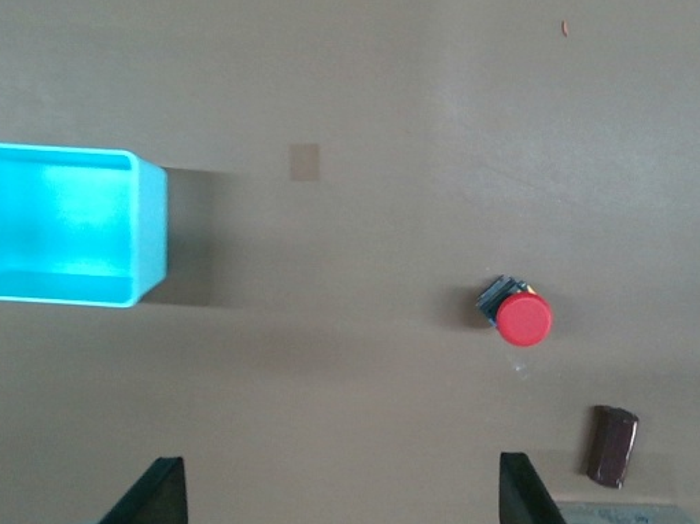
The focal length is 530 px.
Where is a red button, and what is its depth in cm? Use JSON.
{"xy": [522, 314], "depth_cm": 37.9}
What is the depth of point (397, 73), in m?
0.420
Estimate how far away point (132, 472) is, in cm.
46.8
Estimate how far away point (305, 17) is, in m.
0.413
